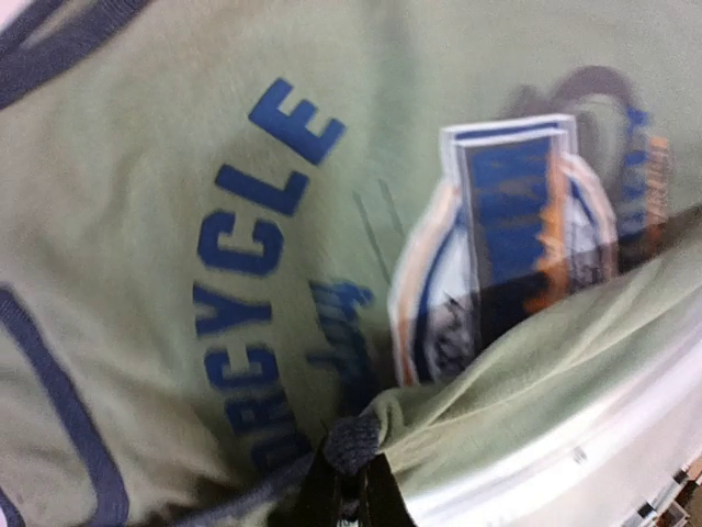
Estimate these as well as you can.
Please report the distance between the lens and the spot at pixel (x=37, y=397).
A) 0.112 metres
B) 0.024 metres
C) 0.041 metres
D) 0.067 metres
A

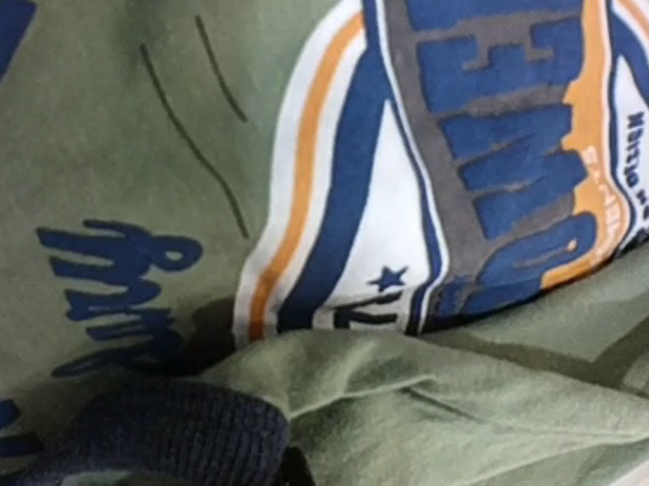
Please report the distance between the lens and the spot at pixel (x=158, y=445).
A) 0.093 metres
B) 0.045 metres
A

